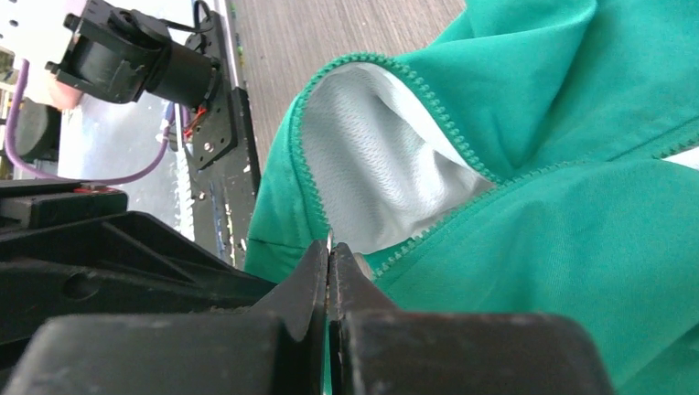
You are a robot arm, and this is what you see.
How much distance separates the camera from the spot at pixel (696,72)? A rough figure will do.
15 centimetres
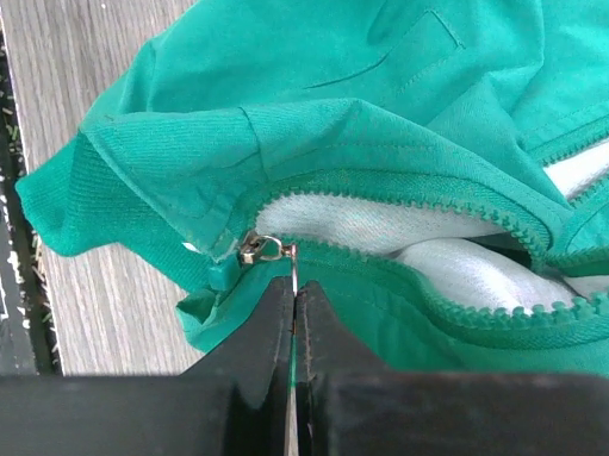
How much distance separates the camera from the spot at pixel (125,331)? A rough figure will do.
24 centimetres
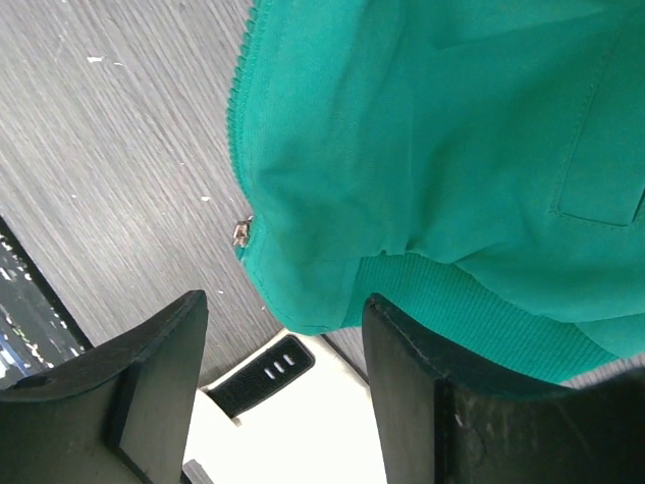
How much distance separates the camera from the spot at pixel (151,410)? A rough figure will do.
9 centimetres
